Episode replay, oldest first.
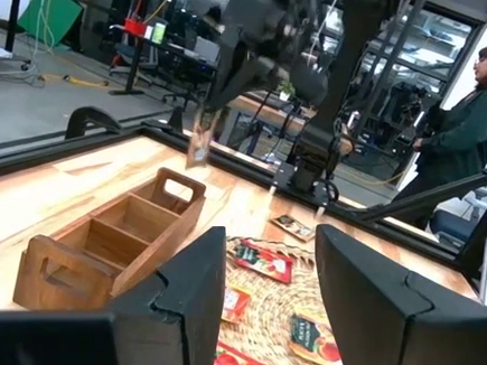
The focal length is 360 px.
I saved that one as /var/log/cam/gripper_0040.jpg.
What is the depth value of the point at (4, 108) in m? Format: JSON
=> {"value_m": 2.907}
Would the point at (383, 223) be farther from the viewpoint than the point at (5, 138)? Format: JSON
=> {"value": false}
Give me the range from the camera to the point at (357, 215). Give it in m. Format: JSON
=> {"value_m": 0.770}
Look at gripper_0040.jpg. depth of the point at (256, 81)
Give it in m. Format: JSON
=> {"value_m": 0.409}
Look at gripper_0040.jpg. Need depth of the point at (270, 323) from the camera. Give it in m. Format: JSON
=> {"value_m": 0.373}
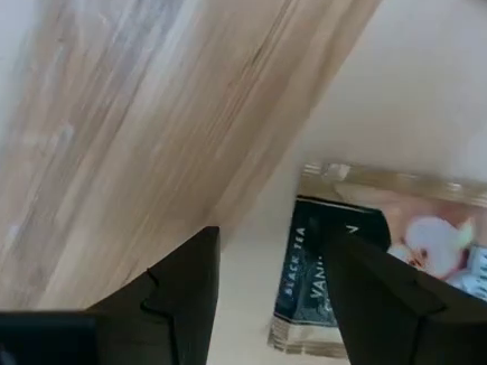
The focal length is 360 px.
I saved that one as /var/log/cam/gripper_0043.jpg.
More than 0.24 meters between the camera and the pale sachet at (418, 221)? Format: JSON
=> {"value": false}
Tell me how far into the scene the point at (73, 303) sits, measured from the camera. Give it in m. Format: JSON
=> {"value_m": 0.130}
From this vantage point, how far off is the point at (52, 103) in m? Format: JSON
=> {"value_m": 0.107}
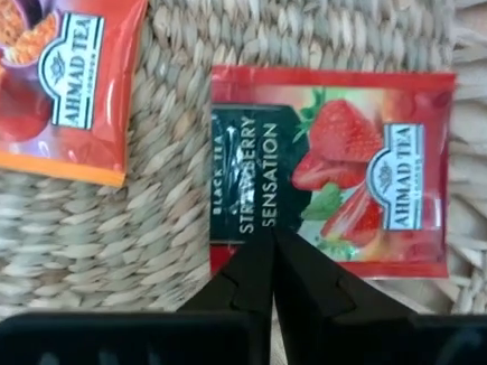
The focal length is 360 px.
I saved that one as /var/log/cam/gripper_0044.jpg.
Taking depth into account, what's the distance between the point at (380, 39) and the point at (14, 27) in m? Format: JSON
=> {"value_m": 0.112}
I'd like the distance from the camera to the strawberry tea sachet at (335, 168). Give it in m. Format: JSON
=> {"value_m": 0.109}
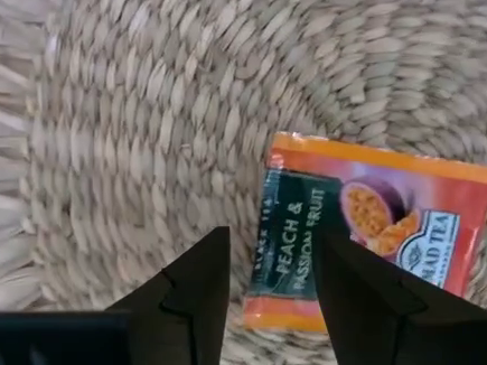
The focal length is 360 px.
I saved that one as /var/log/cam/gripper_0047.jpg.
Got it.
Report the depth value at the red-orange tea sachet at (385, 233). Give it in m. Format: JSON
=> {"value_m": 0.120}
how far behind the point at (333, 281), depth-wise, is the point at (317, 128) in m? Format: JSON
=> {"value_m": 0.035}
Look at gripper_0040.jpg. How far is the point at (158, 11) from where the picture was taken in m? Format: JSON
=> {"value_m": 3.851}
